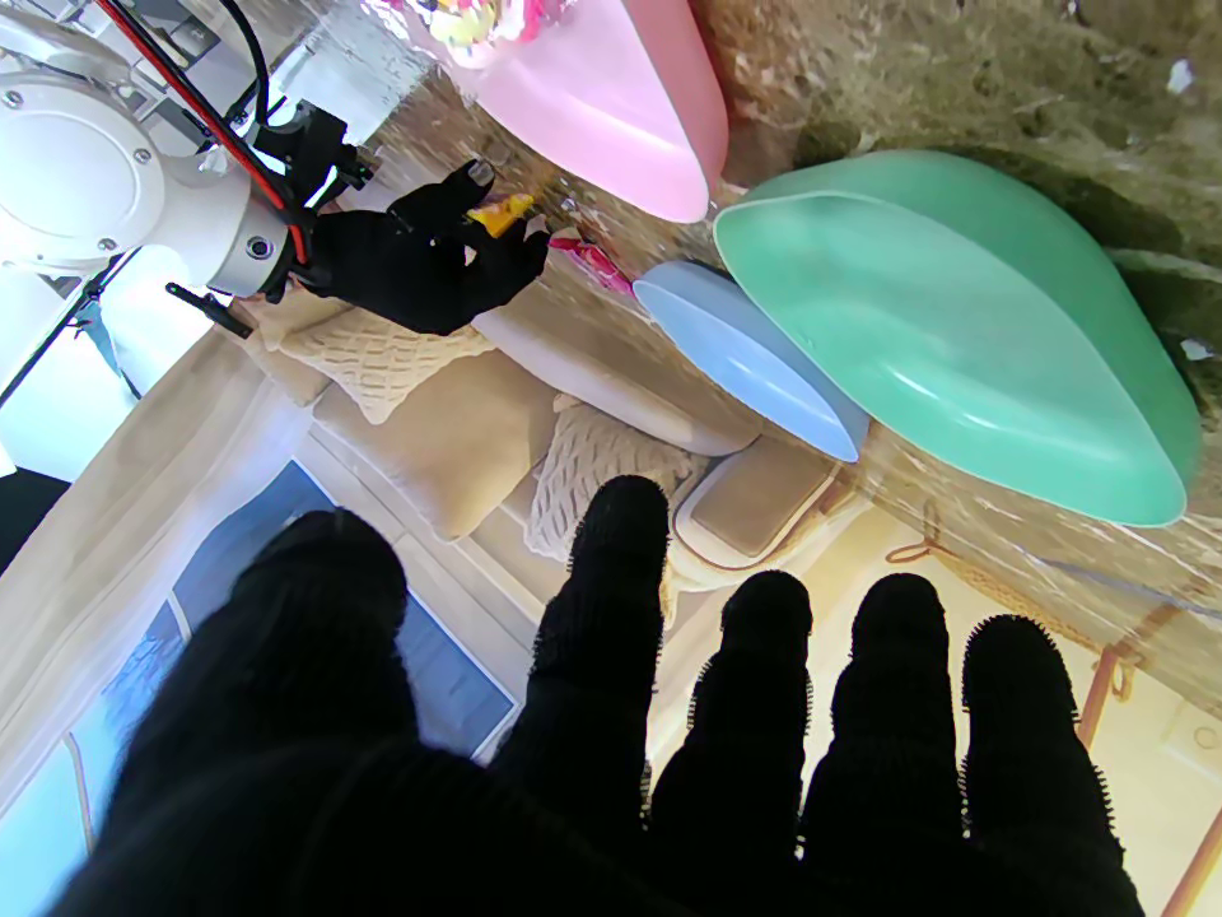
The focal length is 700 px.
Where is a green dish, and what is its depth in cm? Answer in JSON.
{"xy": [912, 263], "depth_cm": 18.8}
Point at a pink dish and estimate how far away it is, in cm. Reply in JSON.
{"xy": [600, 91], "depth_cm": 21.2}
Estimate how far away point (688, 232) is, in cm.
30.4
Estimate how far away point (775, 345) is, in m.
0.302
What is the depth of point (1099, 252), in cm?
13.5
